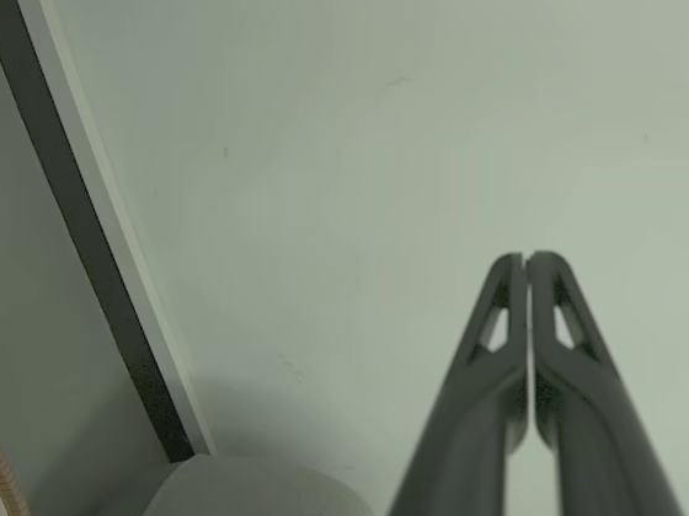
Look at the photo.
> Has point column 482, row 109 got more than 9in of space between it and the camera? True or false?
True
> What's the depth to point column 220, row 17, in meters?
Around 0.579m.
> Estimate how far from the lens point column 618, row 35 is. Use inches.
Its depth is about 18.9in.
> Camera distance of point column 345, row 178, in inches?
The camera is 25.1in from point column 345, row 178.
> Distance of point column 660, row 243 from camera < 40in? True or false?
True
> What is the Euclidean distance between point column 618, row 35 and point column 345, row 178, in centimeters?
Roughly 30.4cm.
